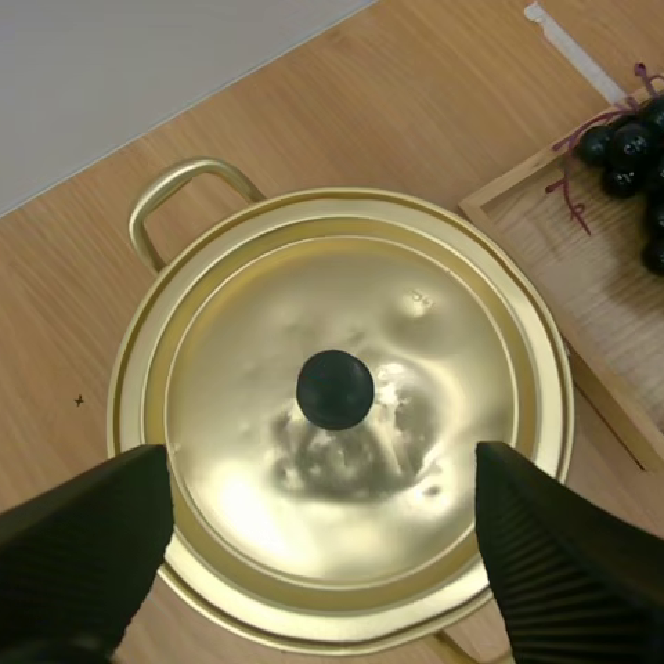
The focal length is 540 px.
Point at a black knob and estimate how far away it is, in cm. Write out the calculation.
Pixel: (335, 389)
Endpoints: (335, 350), (335, 430)
Apparent span = 430 - 350 = 80 px
Physical span ≈ 2.7 cm
Depth = focal length · physical span / apparent span = 540 · 2.7 / 80 = 18.2 cm
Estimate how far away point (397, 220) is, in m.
0.21
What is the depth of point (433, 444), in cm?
19.4
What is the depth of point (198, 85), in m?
0.30
